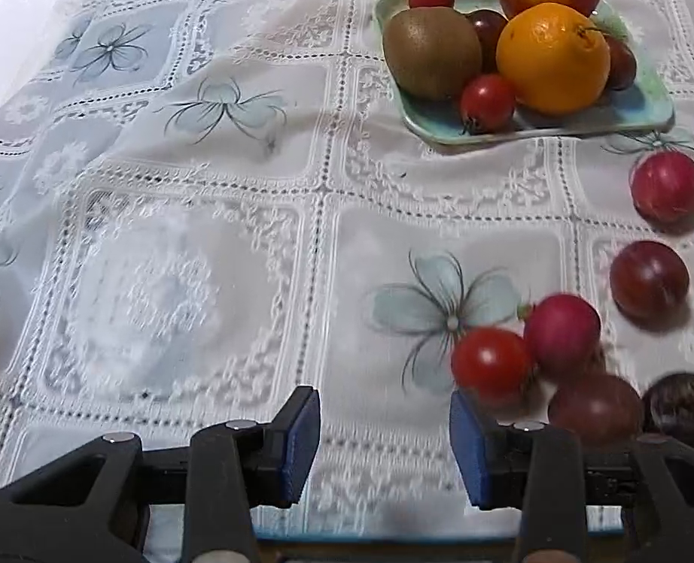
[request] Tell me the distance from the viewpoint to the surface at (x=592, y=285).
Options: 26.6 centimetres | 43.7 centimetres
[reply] 26.6 centimetres
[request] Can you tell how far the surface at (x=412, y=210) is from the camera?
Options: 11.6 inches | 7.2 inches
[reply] 11.6 inches
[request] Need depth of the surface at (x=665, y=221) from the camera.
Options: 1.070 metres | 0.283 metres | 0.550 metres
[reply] 0.283 metres
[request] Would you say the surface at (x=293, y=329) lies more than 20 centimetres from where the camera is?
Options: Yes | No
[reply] Yes
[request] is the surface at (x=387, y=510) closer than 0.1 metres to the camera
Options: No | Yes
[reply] No
